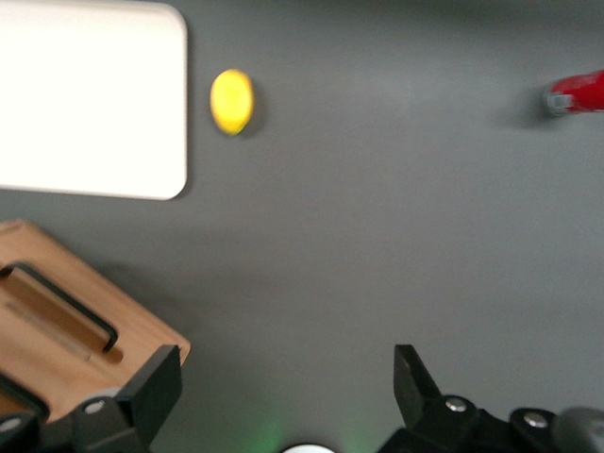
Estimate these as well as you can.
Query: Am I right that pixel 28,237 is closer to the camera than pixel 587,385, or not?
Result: Yes.
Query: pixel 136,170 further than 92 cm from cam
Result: No.
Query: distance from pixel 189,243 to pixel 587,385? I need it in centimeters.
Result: The Euclidean distance from pixel 189,243 to pixel 587,385 measures 74.7 cm.
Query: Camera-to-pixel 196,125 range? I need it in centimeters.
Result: As far as I can tell, pixel 196,125 is 54.0 cm from the camera.
